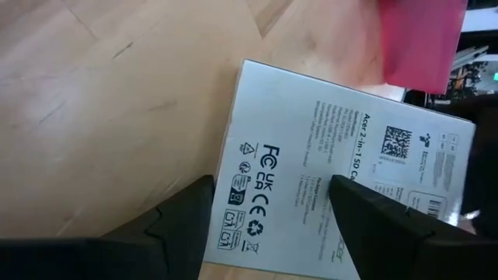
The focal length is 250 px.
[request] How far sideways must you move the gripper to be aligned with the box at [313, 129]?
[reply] 16 mm right.
